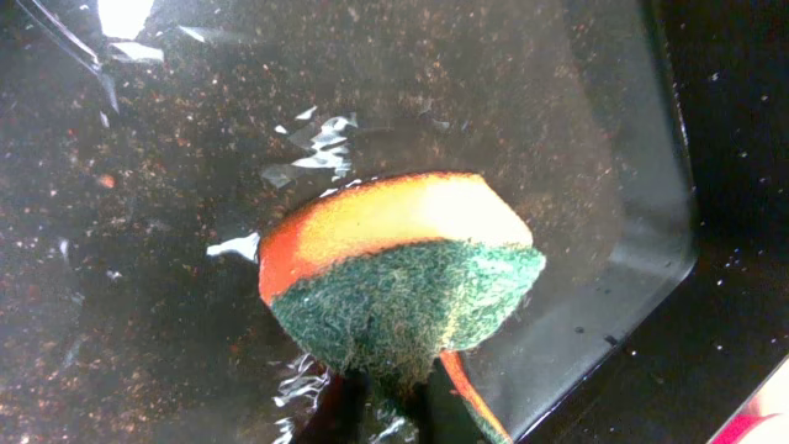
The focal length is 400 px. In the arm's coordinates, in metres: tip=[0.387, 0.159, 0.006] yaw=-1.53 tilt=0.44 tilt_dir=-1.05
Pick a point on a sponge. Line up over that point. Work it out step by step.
Sponge: at (403, 264)
Going straight down, the gripper lands at: (371, 335)
Error right in the image ≈ -0.001 m
Error up in the image ≈ 0.028 m
Image right, in the arm's axes = (cos(yaw), sin(yaw)) = (cos(-1.53), sin(-1.53)) = (0.041, -0.999)
Image up, in the arm's axes = (-sin(yaw), cos(yaw)) = (0.999, 0.041)
Move = error right × image right + error up × image up = -0.001 × (0.041, -0.999) + 0.028 × (0.999, 0.041) = (0.028, 0.002) m
Target = tip + move = (0.387, 0.159) + (0.028, 0.002) = (0.415, 0.161) m
Length of the move = √(0.028² + 0.002²) = 0.028 m
Lined up to begin with (within 0.02 m)? 0.028 ≥ 0.02, so no
